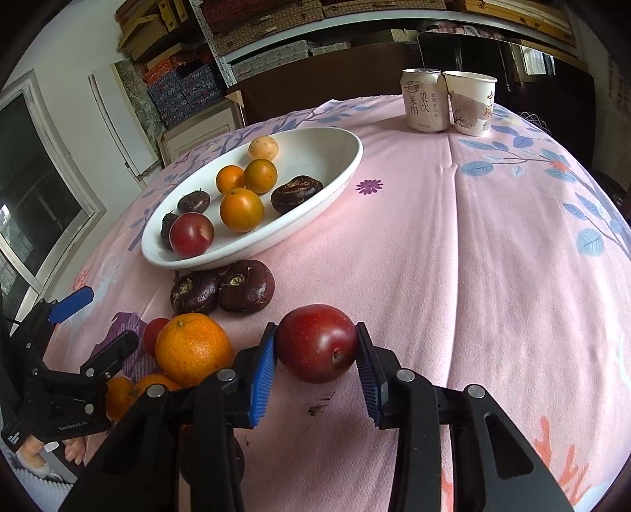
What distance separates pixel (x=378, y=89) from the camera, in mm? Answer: 817 mm
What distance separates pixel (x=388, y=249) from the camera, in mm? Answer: 161 mm
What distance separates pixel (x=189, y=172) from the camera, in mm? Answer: 434 mm
